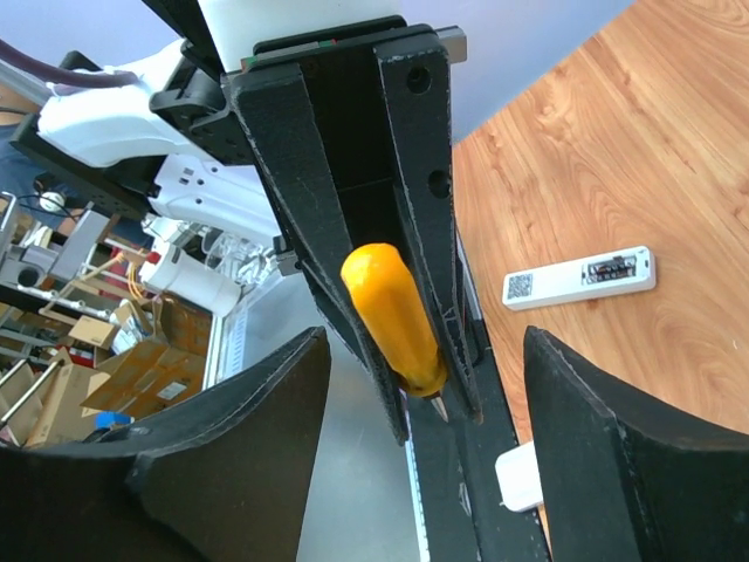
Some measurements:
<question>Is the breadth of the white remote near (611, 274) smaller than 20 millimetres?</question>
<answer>Nope</answer>
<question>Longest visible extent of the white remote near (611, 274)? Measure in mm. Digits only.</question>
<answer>150</answer>
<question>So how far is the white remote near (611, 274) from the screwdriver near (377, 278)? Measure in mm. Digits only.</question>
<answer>384</answer>
